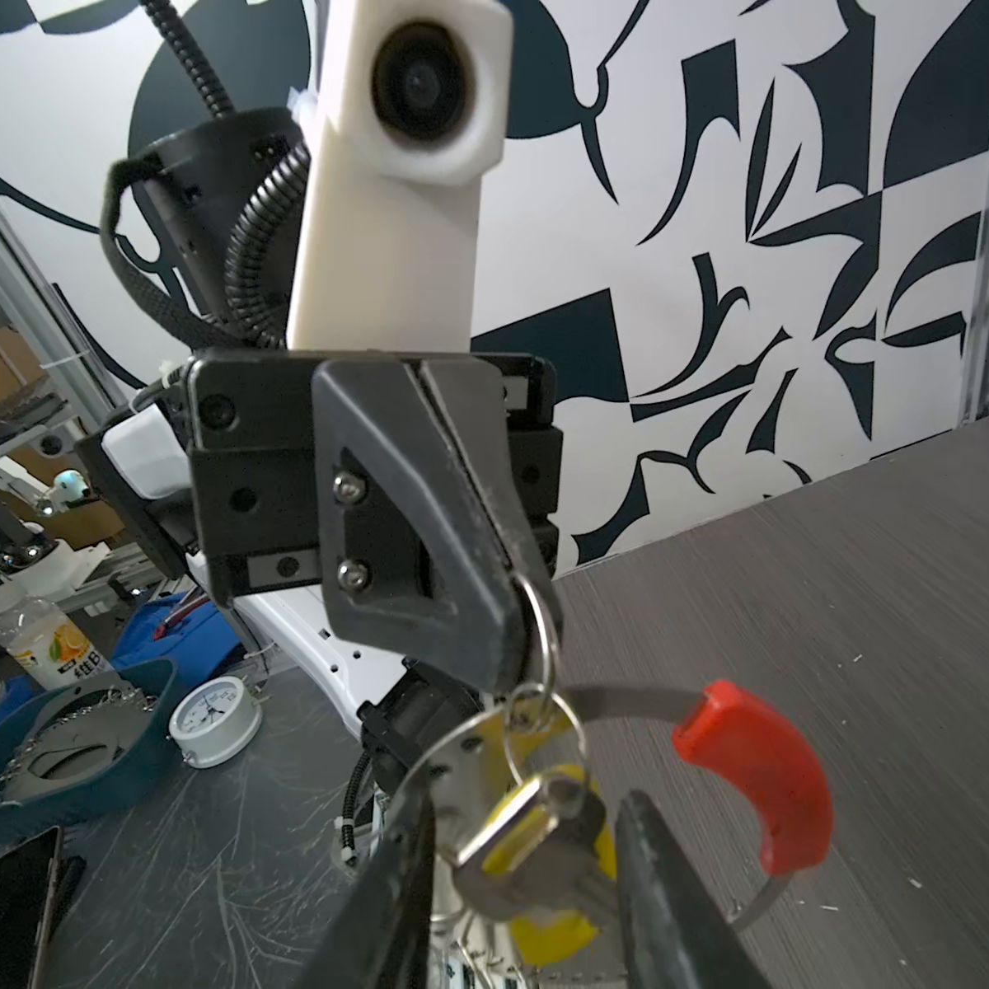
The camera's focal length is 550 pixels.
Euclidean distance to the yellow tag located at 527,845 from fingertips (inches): 0.3
